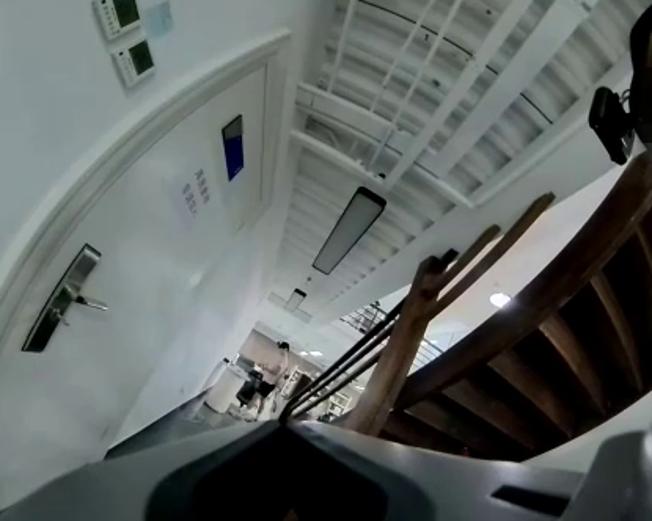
The surface at [58, 316] is how far from the camera in meters? Answer in a sentence.
I'd say 0.37 metres.

Give me the range from the camera to the surface at [390, 426]. Give it in meters. Tell me briefly.
About 1.34 metres.

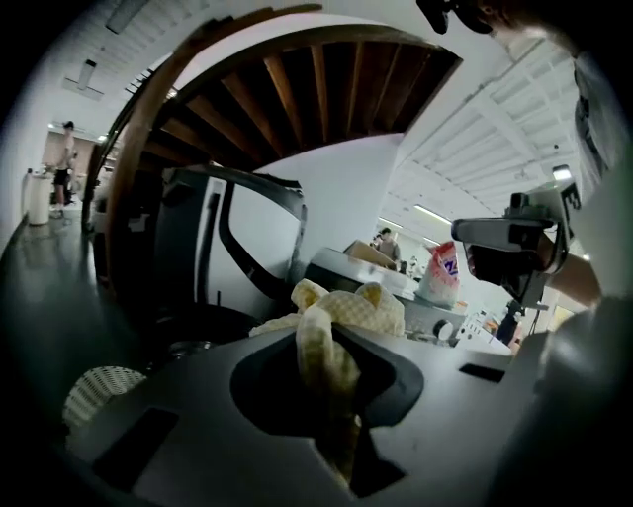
The surface at [428, 175] is how far from the camera in meters? Answer in a sentence.
I'd say 2.20 metres.

Give me the range from the camera to the surface at [327, 115]. Give it in meters. Tell me briefly.
About 1.15 metres.

